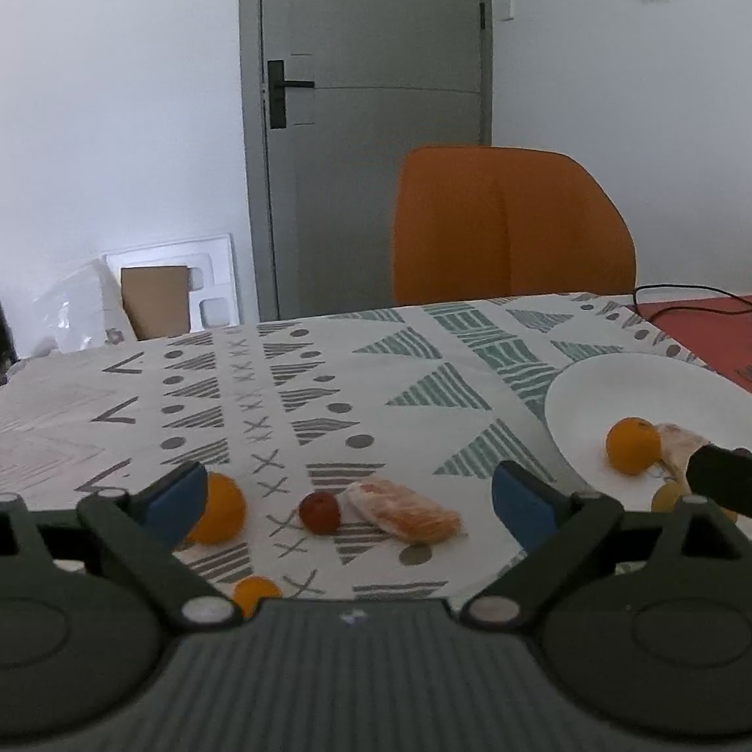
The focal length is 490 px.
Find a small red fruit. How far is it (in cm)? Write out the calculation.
Location: (320, 512)
Edges: (297, 513), (341, 513)
Span in the image = 341 - 297 = 44 px
Real span ~ 2.4 cm
Distance = focal length * real span / span in the image = 490 * 2.4 / 44 = 26.7 cm
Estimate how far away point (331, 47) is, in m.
1.39
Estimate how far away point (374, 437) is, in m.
0.33
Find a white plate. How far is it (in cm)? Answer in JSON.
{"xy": [666, 386], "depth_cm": 33.3}
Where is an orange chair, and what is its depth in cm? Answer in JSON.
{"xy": [509, 228], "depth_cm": 80.1}
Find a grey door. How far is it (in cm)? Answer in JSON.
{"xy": [371, 110], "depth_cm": 151.4}
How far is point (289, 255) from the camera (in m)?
1.68
